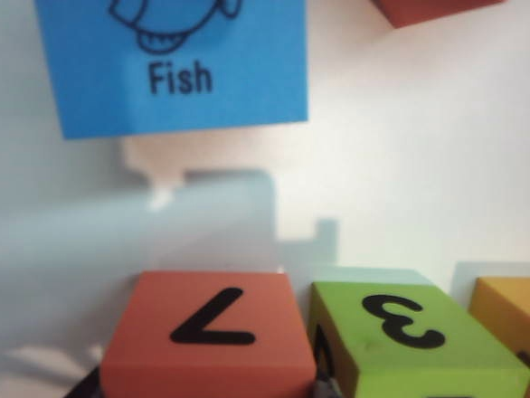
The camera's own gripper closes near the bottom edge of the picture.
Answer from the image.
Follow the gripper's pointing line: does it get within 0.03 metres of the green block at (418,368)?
no
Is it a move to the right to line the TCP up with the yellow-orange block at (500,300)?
yes
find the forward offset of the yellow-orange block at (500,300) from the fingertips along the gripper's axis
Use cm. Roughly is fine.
approx. 5 centimetres
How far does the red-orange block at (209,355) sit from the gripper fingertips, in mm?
approx. 8 millimetres
